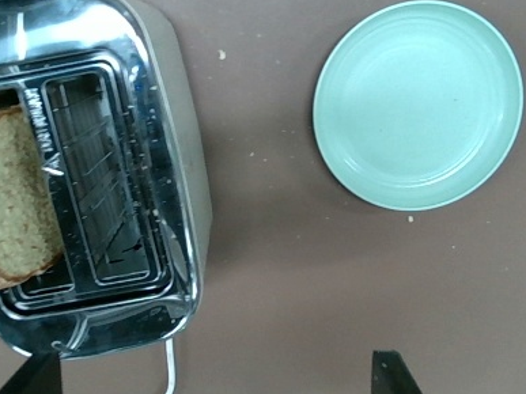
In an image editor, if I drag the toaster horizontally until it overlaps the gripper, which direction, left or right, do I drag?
Right

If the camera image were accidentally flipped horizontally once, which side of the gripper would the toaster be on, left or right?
Right

